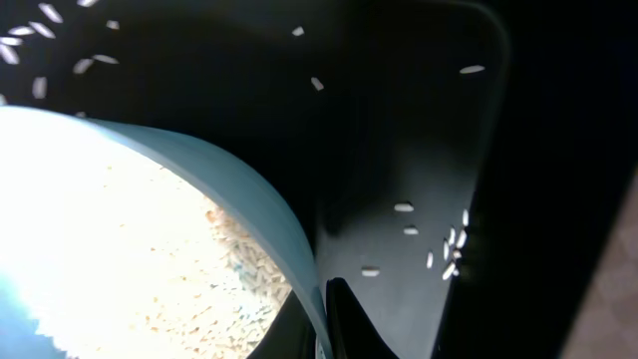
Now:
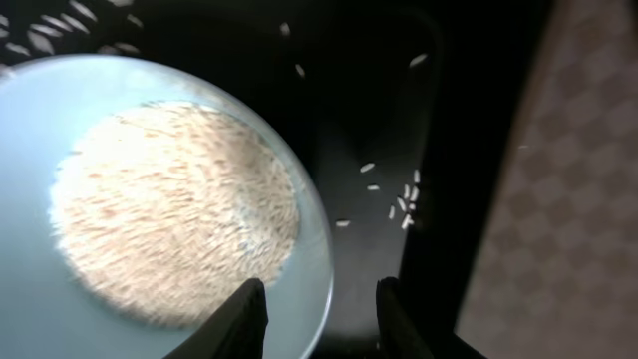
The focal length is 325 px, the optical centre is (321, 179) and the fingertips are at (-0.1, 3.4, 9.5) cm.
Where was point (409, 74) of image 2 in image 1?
[459, 88]
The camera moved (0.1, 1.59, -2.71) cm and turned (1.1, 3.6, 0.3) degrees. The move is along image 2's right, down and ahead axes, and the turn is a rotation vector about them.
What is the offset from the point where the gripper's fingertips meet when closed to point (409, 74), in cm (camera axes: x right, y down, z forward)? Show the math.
Match in image 1: (459, 88)
Lens distortion: small
With the camera's turn undone = (459, 88) rotated by (-1.1, -3.6, -0.3) degrees = (434, 96)
Disparity in x = 434 - 409 = 25 px
Pixels from centre = 434 - 321 = 113 px
Depth = (focal length * move right - pixels from centre * move ahead) / disparity = (325 * 0.1 - 113 * (-2.71)) / 25 = (32.5 - (-306.23)) / 25 = 338.73 / 25 = 13.5 cm
Right of the camera = (x - centre x) * depth / focal length = (409 - 321) * 13.5 / 325 = 3.7 cm
Down from the camera = (y - centre y) * depth / focal length = (74 - 179) * 13.5 / 325 = -4.4 cm
Offset = (right, down, depth) - fingertips = (3.7, -4.4, 13.5) - (-0.1, 3.4, 9.5) = (3.8, -7.8, 4.0) cm
Between the fingers? no
